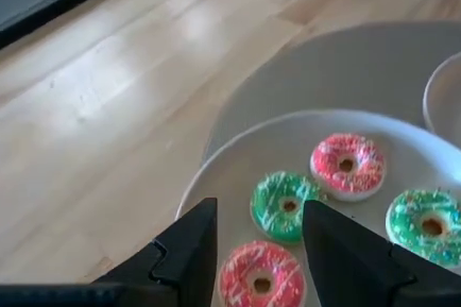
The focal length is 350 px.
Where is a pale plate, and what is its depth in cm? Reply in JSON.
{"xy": [429, 165], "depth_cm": 23.4}
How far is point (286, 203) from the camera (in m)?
0.230
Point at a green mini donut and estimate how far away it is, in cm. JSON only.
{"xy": [431, 226], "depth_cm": 21.2}
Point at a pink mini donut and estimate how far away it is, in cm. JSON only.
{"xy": [346, 158], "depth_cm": 24.3}
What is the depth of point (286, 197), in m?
0.230
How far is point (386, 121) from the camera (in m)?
0.244
